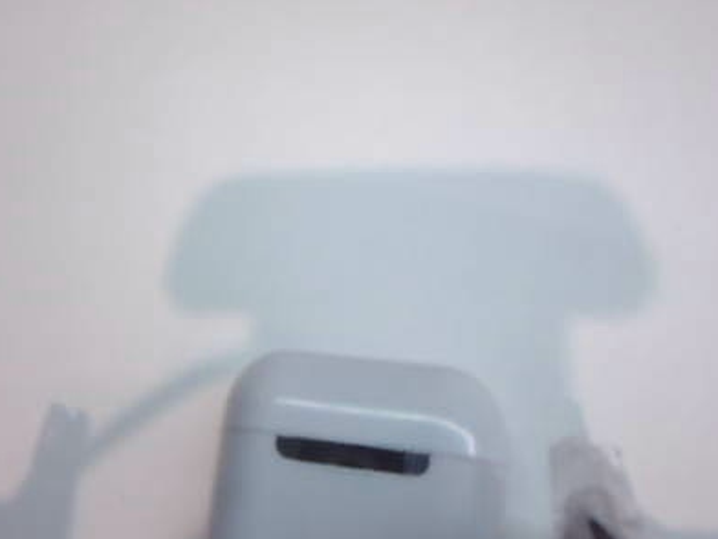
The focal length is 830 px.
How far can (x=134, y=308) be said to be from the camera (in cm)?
15.5

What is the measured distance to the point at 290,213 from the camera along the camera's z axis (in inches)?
6.19

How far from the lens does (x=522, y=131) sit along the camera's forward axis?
0.16m

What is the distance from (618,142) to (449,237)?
1.41 inches

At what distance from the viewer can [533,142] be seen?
15.6cm

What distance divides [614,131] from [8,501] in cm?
12.7

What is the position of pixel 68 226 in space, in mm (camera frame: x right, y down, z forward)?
(-57, -8, 161)

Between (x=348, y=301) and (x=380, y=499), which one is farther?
(x=348, y=301)

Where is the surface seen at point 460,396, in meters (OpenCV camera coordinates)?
(0.015, 0.019, 0.129)

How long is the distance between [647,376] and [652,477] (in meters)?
0.02

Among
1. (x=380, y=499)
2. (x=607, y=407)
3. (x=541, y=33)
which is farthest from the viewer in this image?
(x=541, y=33)

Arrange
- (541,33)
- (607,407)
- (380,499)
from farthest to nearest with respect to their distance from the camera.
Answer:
(541,33)
(607,407)
(380,499)

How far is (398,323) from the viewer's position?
149mm

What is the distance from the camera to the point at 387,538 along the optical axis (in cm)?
12.0

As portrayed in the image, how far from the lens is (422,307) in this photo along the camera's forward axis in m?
0.15

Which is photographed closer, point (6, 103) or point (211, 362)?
point (211, 362)

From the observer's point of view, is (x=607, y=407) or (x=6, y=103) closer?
(x=607, y=407)

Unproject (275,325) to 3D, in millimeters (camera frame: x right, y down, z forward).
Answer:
(-15, 10, 151)

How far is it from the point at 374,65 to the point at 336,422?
0.247ft

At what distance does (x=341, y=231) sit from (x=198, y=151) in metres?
0.03

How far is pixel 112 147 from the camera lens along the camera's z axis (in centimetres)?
16.5

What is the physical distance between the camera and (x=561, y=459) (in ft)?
0.46
